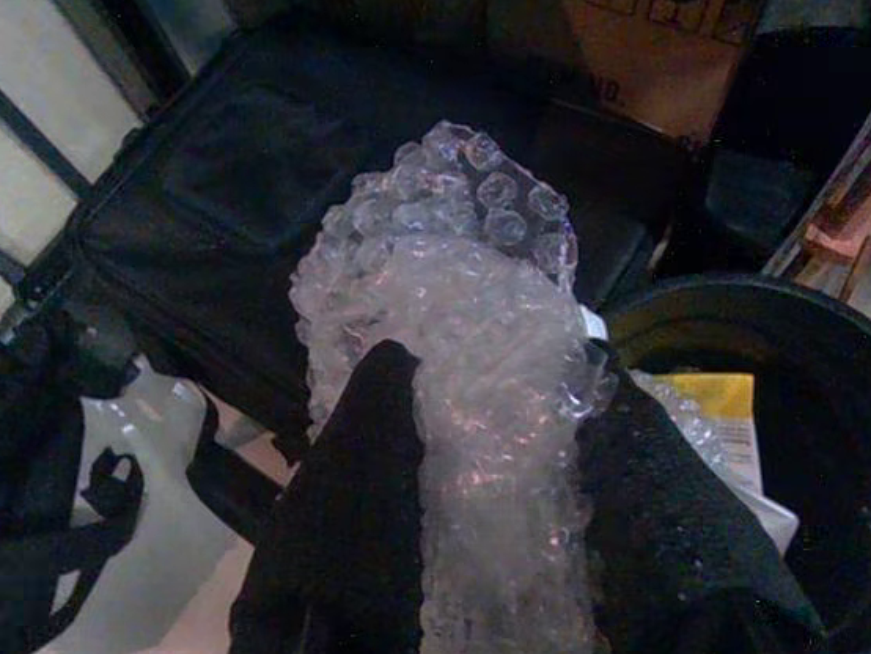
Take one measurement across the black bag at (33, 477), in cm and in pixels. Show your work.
Actual size ≈ 31.4 cm
Edge pixels: (33, 324), (33, 650)
Size in the image = 650 - 324 = 326 px
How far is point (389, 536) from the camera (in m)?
0.063
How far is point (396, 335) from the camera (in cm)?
9.7
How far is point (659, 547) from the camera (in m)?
0.060
